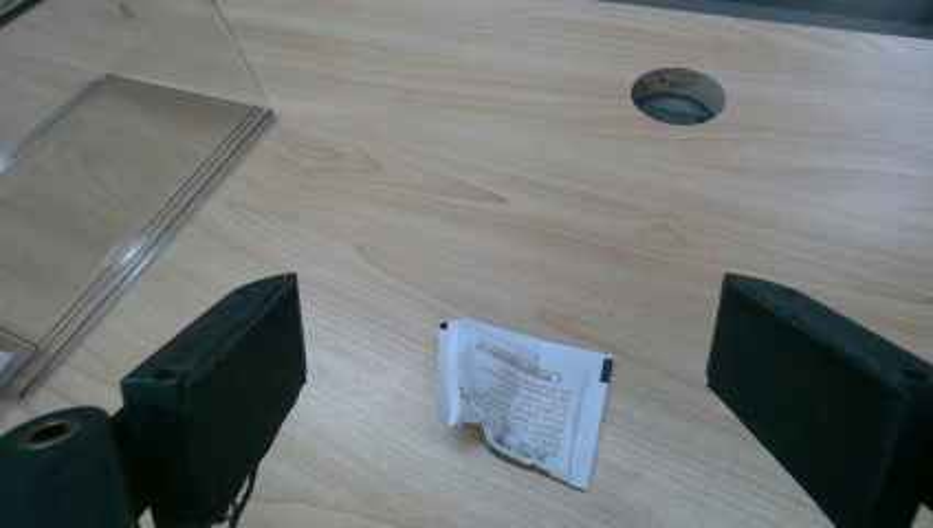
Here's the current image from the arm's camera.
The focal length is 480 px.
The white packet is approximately 5.9 cm in width.
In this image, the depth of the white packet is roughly 18.0 cm.
